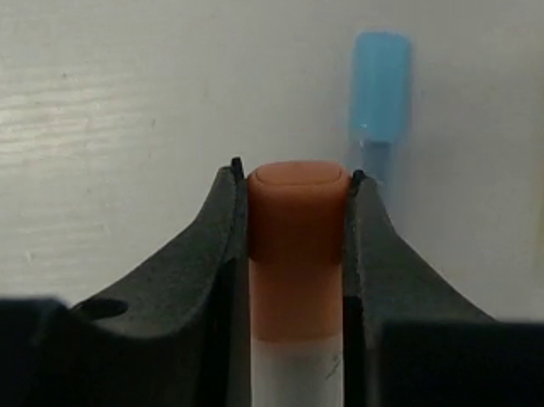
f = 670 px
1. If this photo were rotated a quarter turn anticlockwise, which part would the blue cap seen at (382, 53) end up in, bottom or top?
top
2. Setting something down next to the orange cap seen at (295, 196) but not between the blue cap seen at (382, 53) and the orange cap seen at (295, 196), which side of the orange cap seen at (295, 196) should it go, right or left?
left
